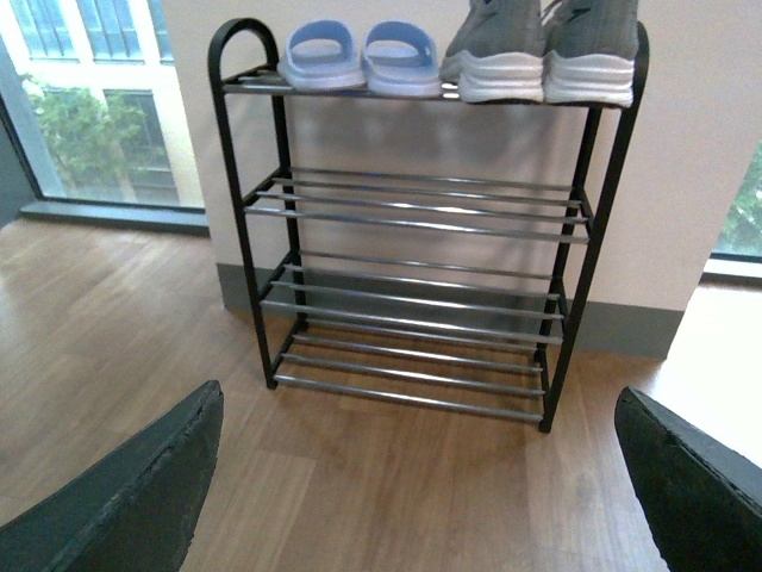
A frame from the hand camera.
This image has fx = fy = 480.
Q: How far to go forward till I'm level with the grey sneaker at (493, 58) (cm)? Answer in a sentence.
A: For the fingertips to be even with the grey sneaker at (493, 58), the arm must advance 43.7 centimetres.
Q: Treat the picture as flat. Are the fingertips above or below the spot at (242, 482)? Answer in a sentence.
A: In the picture, the fingertips are above the spot at (242, 482).
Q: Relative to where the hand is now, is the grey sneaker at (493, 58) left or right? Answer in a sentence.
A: Relative to the end effector, the grey sneaker at (493, 58) falls on the right.
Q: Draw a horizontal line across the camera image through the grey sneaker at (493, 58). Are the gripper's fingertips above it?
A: No.
